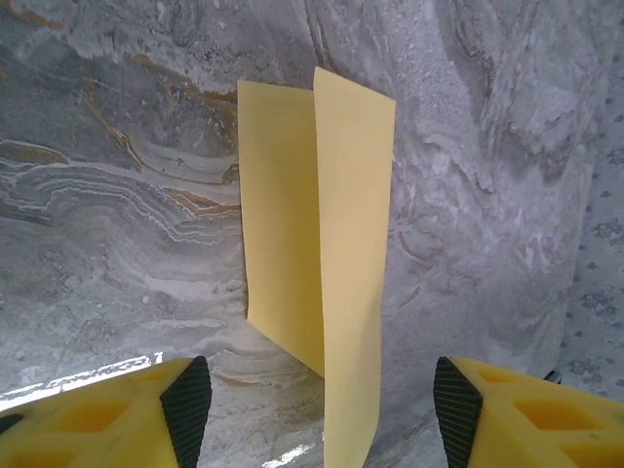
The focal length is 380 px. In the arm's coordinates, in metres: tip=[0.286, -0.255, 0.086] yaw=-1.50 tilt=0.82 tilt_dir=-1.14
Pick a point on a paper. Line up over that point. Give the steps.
Paper: at (302, 132)
Spot straight below the gripper: (184, 302)
Error right in the picture ≈ 0.058 m
Error up in the picture ≈ 0.065 m
Picture right, in the arm's axes = (cos(yaw), sin(yaw)) = (cos(-1.50), sin(-1.50)) = (0.071, -0.997)
Picture up, in the arm's axes = (-sin(yaw), cos(yaw)) = (0.997, 0.071)
Move = error right × picture right + error up × picture up = 0.058 × (0.071, -0.997) + 0.065 × (0.997, 0.071) = (0.069, -0.053) m
Target = tip + move = (0.286, -0.255) + (0.069, -0.053) = (0.355, -0.308) m
Distance to move = √(0.069² + (-0.053)²) = 0.087 m
Lined up already (within 0.02 m)? 0.087 ≥ 0.02, so no
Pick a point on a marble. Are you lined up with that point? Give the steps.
Marble: at (122, 265)
Spot straight below the gripper: (184, 302)
Error right in the picture ≈ -0.021 m
Error up in the picture ≈ 0.019 m
Picture right, in the arm's axes = (cos(yaw), sin(yaw)) = (cos(-1.50), sin(-1.50)) = (0.071, -0.997)
Picture up, in the arm's axes = (-sin(yaw), cos(yaw)) = (0.997, 0.071)
Move = error right × picture right + error up × picture up = -0.021 × (0.071, -0.997) + 0.019 × (0.997, 0.071) = (0.017, 0.022) m
Target = tip + move = (0.286, -0.255) + (0.017, 0.022) = (0.303, -0.233) m
Distance to move = √(0.017² + 0.022²) = 0.028 m
Lined up (within 0.02 m)? 0.028 ≥ 0.02, so no
